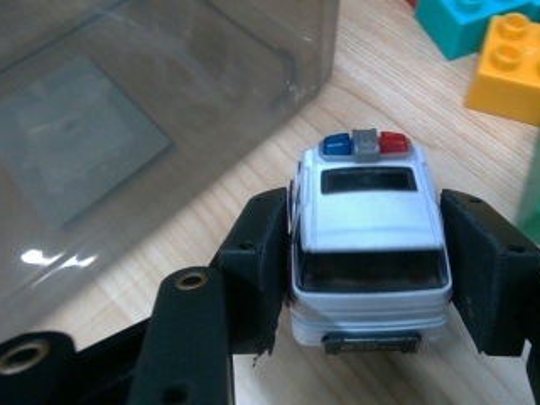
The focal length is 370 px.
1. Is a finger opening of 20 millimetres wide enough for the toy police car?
No
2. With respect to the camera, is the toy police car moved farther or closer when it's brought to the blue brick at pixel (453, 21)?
Farther
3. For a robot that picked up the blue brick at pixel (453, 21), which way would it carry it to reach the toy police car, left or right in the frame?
Left
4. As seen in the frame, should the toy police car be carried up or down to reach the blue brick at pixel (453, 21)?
Up
